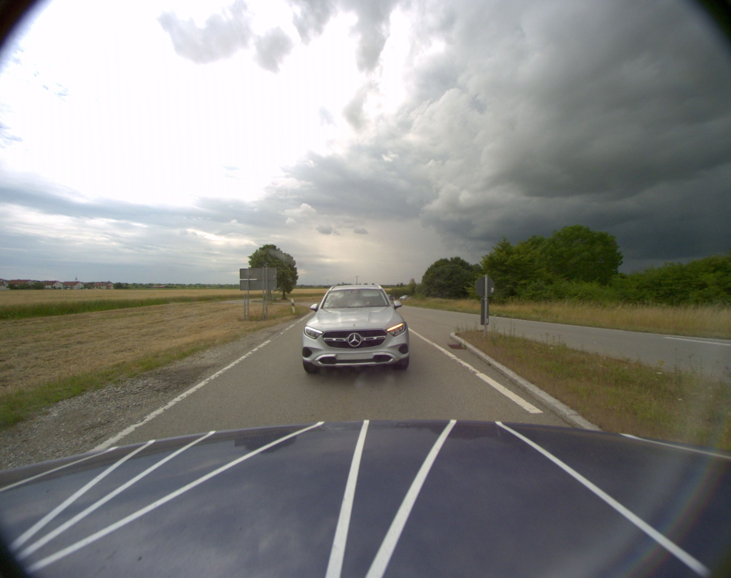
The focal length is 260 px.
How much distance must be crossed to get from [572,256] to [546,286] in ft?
15.5

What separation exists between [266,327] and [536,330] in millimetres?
11249

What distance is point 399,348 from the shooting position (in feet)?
13.9

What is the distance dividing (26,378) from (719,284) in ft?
99.7

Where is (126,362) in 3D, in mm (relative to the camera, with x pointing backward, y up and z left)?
(-6501, -1788, 6086)

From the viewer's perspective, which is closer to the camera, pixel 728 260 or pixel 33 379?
pixel 33 379

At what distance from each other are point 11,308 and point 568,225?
4448 cm

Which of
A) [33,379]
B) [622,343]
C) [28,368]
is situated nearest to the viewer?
[33,379]

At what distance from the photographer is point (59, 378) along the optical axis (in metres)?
5.34

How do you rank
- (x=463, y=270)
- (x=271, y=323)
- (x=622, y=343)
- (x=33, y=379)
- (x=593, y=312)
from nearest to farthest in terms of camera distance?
(x=33, y=379) < (x=622, y=343) < (x=271, y=323) < (x=593, y=312) < (x=463, y=270)

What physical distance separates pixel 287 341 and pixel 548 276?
2308 centimetres

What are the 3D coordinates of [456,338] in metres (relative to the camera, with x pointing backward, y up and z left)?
(-7.42, -1.34, -2.58)

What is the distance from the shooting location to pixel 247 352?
284 inches

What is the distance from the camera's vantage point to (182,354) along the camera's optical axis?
7170mm

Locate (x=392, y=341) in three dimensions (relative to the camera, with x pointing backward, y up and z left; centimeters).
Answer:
(-447, -87, -44)

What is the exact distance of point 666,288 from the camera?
55.8ft

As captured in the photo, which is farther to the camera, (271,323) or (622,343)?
(271,323)

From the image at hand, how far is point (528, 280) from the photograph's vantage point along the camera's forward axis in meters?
22.3

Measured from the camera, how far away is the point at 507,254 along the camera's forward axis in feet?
80.9

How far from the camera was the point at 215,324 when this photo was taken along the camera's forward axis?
13478 mm

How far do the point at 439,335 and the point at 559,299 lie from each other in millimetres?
17645

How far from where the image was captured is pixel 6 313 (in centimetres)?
1505

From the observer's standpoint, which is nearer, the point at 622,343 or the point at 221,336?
the point at 622,343
